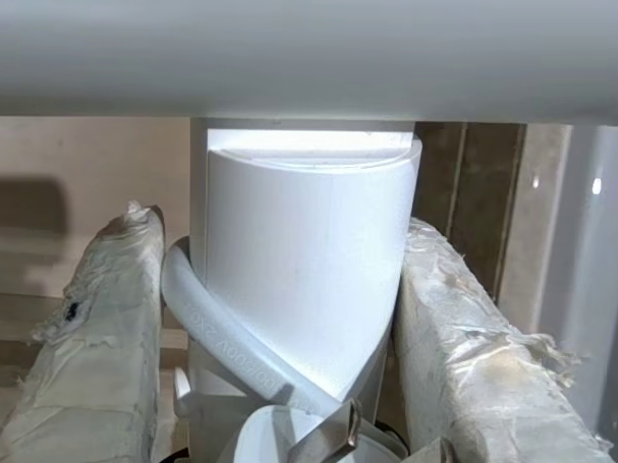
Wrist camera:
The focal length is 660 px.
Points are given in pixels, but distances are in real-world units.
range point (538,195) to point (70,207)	0.415 metres
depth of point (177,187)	0.684 metres
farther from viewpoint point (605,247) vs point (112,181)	point (112,181)
